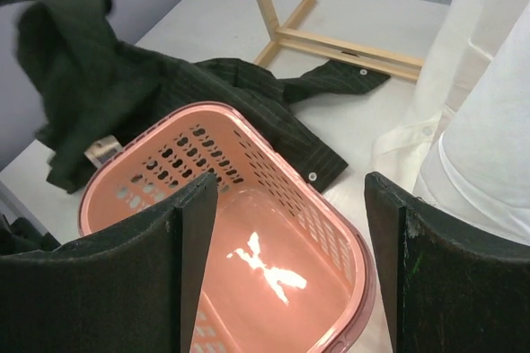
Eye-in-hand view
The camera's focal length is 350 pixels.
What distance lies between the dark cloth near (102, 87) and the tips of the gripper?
about 15.9 inches
